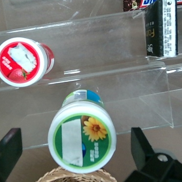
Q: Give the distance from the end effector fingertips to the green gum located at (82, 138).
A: approx 13mm
